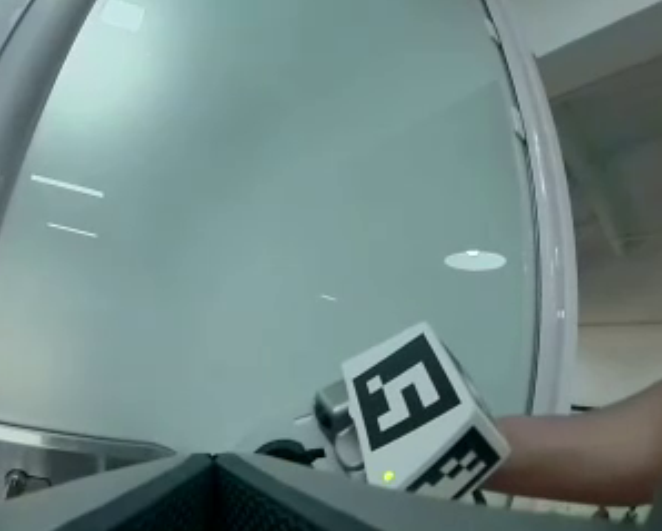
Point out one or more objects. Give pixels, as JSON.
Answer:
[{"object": "door", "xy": [258, 152]}]

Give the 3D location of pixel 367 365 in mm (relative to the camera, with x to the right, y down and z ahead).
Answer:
(25, 63, 217)

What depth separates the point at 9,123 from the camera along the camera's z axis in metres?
0.123

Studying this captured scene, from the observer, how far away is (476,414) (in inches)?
5.84

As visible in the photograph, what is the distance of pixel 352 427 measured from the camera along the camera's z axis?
203 millimetres

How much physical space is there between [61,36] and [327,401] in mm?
300

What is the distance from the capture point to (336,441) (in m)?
0.203

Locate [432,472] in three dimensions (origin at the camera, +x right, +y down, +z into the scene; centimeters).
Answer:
(5.2, 9.2, 14.8)

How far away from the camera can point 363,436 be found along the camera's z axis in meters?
0.179

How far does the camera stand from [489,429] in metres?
0.155

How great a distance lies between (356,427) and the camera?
18.7cm

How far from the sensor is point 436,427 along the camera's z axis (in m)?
0.153
